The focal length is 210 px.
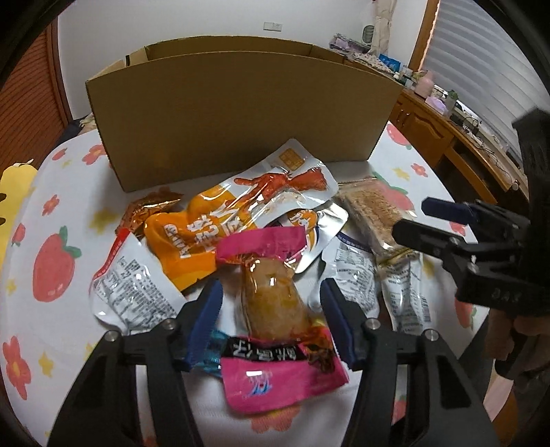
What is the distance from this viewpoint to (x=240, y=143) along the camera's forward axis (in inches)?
6.14

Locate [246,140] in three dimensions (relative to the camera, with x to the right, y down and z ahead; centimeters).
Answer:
(-2.1, -6.8, 15.6)

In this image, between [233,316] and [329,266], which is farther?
[329,266]

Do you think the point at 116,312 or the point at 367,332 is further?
the point at 116,312

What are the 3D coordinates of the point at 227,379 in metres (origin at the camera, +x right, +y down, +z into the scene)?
(-0.025, 0.081, 0.090)

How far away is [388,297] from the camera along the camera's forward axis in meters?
0.133

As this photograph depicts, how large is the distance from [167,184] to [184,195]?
20 millimetres

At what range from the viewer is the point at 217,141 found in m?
0.147

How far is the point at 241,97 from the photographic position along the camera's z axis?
122 mm

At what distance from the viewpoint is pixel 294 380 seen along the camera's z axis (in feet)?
0.300

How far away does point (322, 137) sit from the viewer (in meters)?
0.177

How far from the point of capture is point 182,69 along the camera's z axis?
0.090m

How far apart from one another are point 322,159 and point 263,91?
0.103m

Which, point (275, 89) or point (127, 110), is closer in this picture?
point (127, 110)

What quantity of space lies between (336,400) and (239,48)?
0.425m

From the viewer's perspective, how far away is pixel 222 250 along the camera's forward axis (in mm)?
126

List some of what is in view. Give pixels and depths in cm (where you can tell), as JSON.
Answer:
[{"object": "open cardboard box", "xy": [241, 113], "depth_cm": 13.3}, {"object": "orange-and-white packet", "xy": [241, 213]}, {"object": "brown snack", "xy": [272, 303]}]
